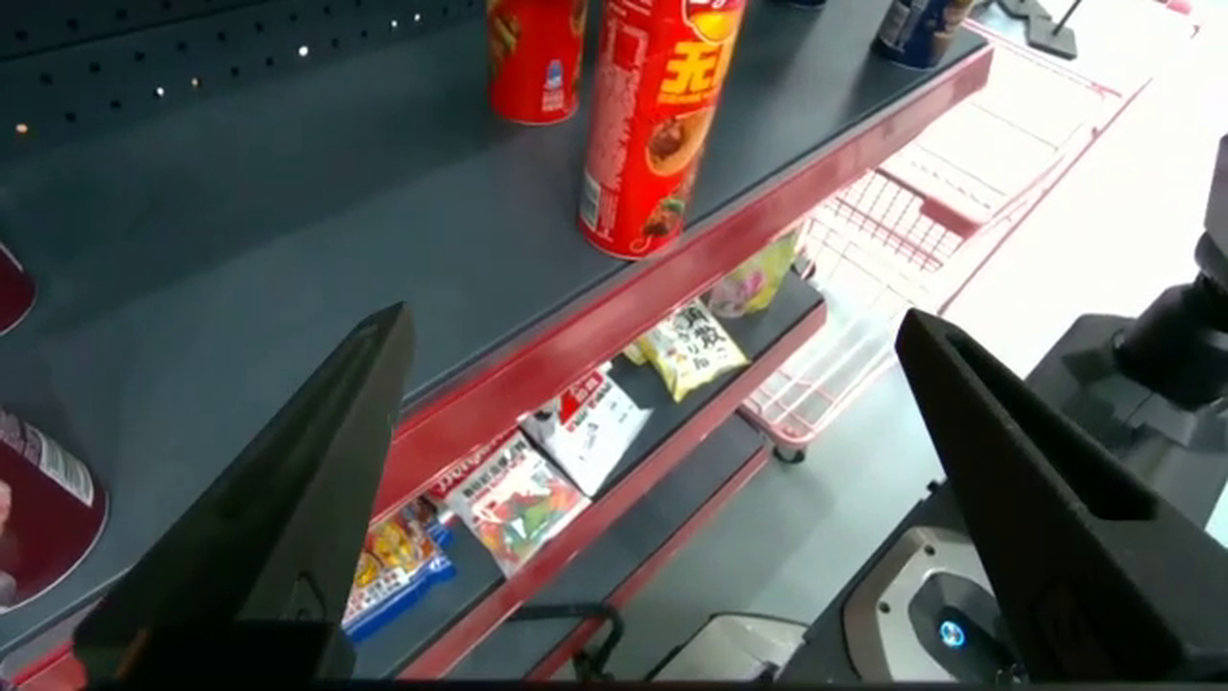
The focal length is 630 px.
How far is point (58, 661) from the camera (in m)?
0.228
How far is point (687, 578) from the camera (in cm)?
126.8
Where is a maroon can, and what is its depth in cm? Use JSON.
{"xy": [52, 498], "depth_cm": 22.8}
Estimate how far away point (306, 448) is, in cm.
8.6
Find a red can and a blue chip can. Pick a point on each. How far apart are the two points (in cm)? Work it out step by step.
Red can: at (672, 37), depth ~ 28.9 cm
Blue chip can: at (918, 27), depth ~ 56.7 cm
Difference in the image plane ~ 29.4 cm
Depth difference = 56.7 - 28.9 = 27.8 cm
Total distance = sqrt(difference in the image plane**2 + depth difference**2) = sqrt(29.4**2 + 27.8**2) = 40.5 cm
